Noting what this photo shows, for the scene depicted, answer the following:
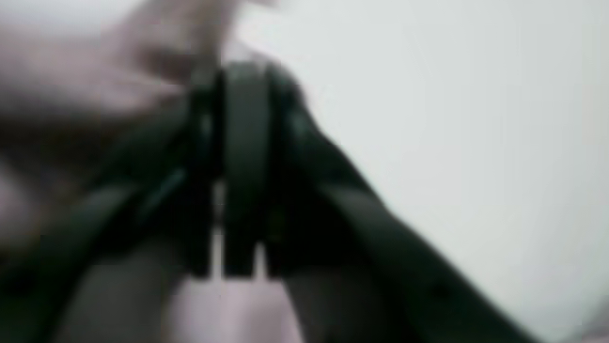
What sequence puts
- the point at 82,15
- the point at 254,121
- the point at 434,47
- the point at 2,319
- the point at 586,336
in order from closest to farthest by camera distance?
1. the point at 2,319
2. the point at 254,121
3. the point at 82,15
4. the point at 434,47
5. the point at 586,336

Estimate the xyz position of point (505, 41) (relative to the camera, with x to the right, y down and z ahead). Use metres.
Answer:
(0.098, -0.065, 0.266)

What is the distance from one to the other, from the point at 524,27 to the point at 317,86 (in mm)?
140

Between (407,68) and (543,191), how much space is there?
0.395 ft

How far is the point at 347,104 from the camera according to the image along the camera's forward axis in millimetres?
206

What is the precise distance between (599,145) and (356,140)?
196 millimetres

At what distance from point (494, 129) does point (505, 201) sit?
3.7cm

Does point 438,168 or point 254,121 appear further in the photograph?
point 438,168

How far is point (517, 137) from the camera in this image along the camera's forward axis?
0.277 m

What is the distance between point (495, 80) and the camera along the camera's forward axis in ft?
0.862

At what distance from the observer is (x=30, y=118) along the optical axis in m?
0.131

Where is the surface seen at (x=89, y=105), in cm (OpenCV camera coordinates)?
(-6.0, -1.8, 13.5)

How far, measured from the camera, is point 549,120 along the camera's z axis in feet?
0.963

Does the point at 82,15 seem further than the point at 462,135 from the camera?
No

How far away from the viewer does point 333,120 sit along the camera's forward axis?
7.97 inches

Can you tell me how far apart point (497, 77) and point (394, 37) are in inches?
2.84

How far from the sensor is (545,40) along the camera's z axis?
0.946 ft

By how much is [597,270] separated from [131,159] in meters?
0.332

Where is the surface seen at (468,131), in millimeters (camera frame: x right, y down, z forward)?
(75, -20, 252)

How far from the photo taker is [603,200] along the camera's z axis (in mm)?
341

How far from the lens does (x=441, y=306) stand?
65mm

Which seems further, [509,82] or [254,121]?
[509,82]

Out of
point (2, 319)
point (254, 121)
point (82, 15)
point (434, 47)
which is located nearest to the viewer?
point (2, 319)
